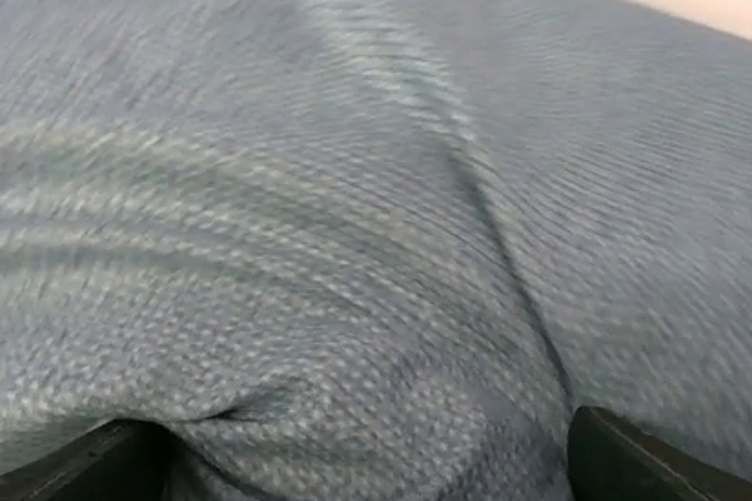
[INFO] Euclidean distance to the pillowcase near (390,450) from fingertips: 19 mm
